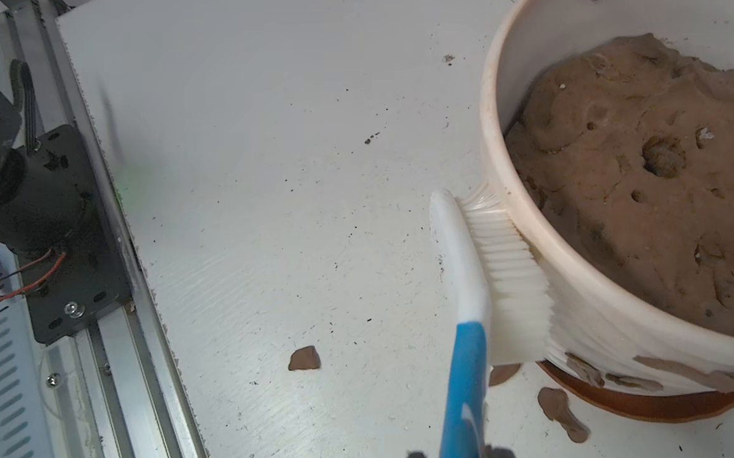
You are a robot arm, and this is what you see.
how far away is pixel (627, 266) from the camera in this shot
16.7 centimeters.
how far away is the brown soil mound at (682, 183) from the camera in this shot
17.5 centimeters.
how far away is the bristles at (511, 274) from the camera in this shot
12.5 centimeters.
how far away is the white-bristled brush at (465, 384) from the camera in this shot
9.1 centimeters.
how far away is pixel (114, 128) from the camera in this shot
43.7 centimeters.
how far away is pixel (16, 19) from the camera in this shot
52.3 centimeters.
